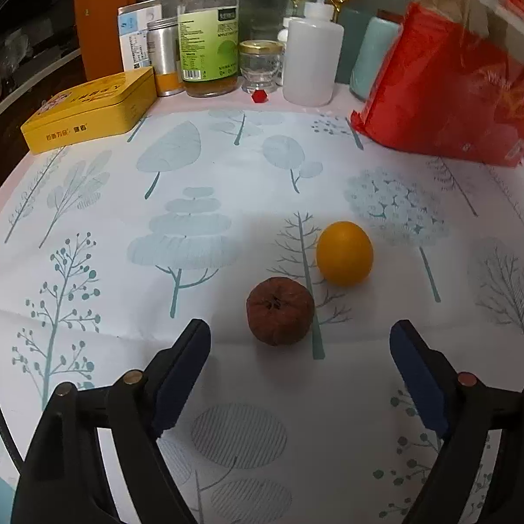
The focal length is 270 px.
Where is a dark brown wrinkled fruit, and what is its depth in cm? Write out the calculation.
Position in the image: (280, 308)
Edge pixels: (246, 311), (314, 311)
Span in pixels = 314 - 246 = 68 px
Physical span ≈ 3.0 cm
Depth = focal length × physical span / span in pixels = 270 × 3.0 / 68 = 11.9 cm
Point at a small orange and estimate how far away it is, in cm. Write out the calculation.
Position in the image: (343, 251)
Edge pixels: (344, 221), (344, 286)
Span in pixels = 286 - 221 = 65 px
Physical span ≈ 3.5 cm
Depth = focal length × physical span / span in pixels = 270 × 3.5 / 65 = 14.5 cm
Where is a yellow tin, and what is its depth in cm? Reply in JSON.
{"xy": [107, 105], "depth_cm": 19.8}
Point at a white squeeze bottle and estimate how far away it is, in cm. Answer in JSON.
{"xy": [314, 44], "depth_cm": 22.1}
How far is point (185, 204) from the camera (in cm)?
17.7
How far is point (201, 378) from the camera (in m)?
0.115
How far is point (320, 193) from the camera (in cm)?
19.6
